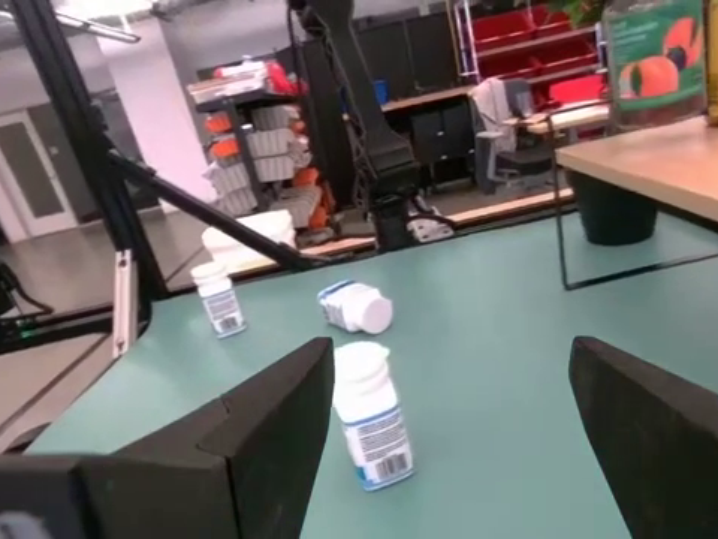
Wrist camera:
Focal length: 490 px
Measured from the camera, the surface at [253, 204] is 270.1 cm away.
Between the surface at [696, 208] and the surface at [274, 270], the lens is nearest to the surface at [696, 208].
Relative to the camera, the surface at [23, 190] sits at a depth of 446.8 cm.
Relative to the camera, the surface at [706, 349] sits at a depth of 34.3 cm.
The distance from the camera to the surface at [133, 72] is 470.4 cm.
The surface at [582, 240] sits 59.2 cm from the camera.
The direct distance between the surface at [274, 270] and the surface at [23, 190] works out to 469.6 cm.
